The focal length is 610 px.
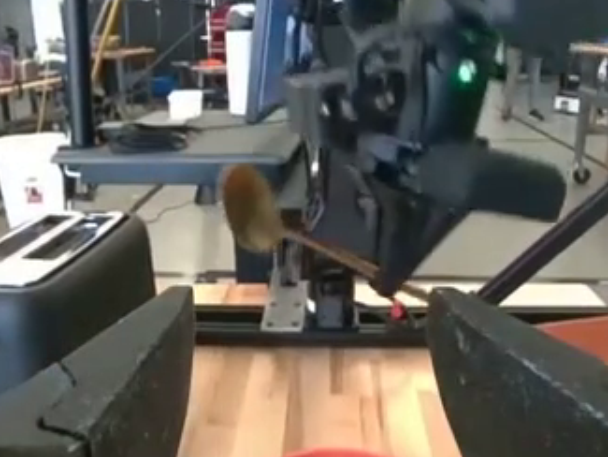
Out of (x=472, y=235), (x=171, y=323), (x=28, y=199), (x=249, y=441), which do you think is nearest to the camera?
(x=171, y=323)

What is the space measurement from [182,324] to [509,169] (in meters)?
0.224

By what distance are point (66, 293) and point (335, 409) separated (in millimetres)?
286

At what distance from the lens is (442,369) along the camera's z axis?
103 millimetres

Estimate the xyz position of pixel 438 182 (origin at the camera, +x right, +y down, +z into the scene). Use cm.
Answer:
(6.3, -2.2, 29.3)

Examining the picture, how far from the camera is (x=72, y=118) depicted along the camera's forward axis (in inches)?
45.03

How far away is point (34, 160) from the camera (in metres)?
3.095

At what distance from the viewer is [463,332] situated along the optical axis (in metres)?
0.094

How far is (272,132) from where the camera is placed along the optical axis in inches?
49.54

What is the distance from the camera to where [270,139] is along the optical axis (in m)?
1.200

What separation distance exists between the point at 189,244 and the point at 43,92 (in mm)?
2085

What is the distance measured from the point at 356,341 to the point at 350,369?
5.2cm

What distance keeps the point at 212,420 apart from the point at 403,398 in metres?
0.192

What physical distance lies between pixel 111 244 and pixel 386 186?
320 mm

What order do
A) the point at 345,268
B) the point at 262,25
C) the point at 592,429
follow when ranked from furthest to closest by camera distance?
the point at 262,25 > the point at 345,268 > the point at 592,429

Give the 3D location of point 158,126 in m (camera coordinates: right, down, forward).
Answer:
(-0.299, -0.208, 1.212)

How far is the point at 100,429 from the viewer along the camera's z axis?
0.199 ft

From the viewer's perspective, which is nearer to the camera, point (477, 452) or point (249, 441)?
point (477, 452)

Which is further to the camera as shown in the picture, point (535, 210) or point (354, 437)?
point (354, 437)

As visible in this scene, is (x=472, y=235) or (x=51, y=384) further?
(x=472, y=235)

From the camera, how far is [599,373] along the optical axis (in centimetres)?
7.5

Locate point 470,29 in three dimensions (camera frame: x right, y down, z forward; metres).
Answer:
(0.085, -0.102, 0.313)

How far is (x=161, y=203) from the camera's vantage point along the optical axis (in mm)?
3905
